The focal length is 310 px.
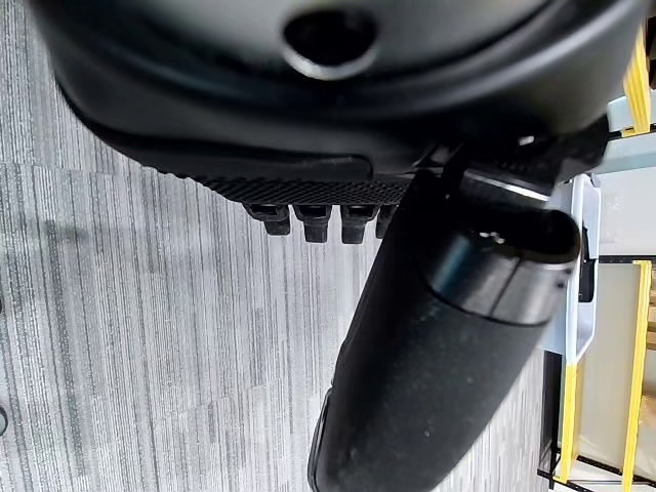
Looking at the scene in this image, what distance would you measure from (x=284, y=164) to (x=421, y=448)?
6.9cm

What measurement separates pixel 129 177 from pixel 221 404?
46.4 centimetres

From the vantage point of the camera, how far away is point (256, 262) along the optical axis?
2.187 ft

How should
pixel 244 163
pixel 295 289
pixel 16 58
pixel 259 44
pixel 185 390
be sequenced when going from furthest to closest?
1. pixel 295 289
2. pixel 185 390
3. pixel 16 58
4. pixel 244 163
5. pixel 259 44

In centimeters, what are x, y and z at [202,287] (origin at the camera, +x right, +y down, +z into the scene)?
(-27.6, 5.7, 59.6)

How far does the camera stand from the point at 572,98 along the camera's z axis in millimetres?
45

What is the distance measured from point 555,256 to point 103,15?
79 millimetres

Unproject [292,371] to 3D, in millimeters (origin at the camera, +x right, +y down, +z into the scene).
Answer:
(-127, 275, 744)

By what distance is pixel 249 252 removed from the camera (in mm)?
654

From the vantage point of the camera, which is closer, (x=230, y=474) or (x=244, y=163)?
(x=244, y=163)

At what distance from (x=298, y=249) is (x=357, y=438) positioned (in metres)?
0.677

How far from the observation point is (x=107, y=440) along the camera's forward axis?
510 millimetres

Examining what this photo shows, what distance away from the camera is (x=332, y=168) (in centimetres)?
6.3

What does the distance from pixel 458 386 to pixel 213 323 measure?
0.630 m

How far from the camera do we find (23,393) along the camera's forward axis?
1.440 ft

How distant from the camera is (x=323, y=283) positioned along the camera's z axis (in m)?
0.790

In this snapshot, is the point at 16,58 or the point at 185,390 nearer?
the point at 16,58

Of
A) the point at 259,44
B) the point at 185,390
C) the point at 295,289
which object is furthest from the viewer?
the point at 295,289

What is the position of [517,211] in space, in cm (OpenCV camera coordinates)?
(3.3, -0.9, 5.9)

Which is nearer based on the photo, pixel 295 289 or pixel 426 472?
pixel 426 472

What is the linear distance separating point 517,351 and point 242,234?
2.081 feet

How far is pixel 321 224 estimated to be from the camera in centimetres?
19.9

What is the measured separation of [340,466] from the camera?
0.245ft
